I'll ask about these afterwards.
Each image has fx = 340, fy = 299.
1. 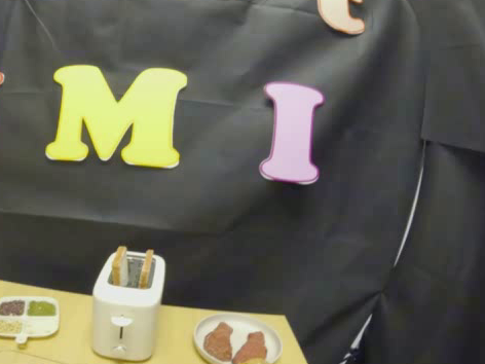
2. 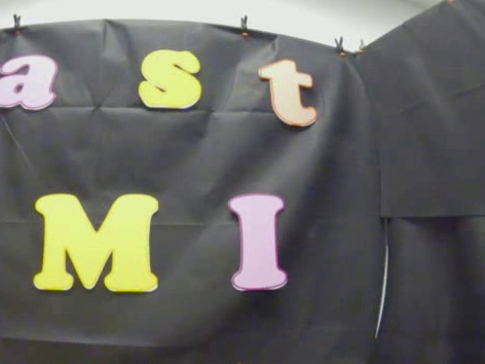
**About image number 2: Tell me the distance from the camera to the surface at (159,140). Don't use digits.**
ninety-six centimetres

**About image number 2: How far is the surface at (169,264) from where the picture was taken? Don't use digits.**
eighty-seven centimetres

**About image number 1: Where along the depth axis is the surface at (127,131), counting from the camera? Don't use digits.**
eighty-four centimetres

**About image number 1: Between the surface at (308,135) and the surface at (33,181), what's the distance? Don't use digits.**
seventy-seven centimetres

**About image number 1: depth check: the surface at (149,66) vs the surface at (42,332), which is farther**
the surface at (149,66)

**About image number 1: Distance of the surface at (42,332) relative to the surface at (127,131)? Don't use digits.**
sixty centimetres

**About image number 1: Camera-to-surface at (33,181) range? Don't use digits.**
seventy-seven centimetres

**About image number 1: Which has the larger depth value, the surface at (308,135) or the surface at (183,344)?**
the surface at (308,135)

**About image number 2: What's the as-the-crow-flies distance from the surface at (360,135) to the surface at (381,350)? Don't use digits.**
eighty-one centimetres

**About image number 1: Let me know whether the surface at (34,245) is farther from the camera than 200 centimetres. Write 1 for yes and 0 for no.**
0

